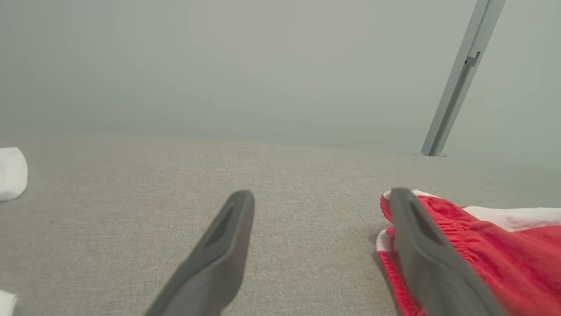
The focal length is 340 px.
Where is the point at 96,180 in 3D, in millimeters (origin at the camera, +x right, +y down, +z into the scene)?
(-157, 20, 315)

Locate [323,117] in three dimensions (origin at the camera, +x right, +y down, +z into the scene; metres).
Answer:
(0.093, -0.087, 0.749)

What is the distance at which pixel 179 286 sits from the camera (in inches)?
2.82

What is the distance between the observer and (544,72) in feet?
2.488

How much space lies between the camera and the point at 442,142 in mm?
829

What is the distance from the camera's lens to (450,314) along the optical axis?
0.208ft

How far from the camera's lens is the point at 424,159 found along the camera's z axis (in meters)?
0.485

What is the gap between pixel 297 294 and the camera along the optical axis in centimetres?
22.3

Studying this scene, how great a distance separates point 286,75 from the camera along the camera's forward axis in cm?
69.5

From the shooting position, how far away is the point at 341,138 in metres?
0.781

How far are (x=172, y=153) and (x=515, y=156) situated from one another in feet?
2.966

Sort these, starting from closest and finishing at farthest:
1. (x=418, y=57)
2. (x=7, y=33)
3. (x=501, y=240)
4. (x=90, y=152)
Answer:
(x=501, y=240) < (x=90, y=152) < (x=7, y=33) < (x=418, y=57)

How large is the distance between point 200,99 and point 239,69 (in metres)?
0.095

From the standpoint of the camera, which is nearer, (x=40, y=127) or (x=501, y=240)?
(x=501, y=240)

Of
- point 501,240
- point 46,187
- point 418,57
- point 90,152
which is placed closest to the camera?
point 501,240

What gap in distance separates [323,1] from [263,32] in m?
0.125

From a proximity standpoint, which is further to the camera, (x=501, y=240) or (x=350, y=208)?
(x=350, y=208)

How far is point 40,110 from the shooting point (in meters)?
0.664

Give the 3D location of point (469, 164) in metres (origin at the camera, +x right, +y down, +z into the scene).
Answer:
(0.290, 0.010, 0.497)

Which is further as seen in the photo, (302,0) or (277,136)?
(277,136)

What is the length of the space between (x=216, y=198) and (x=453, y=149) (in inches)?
29.05

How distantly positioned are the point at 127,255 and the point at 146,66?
0.493 m

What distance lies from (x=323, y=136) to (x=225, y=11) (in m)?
0.315
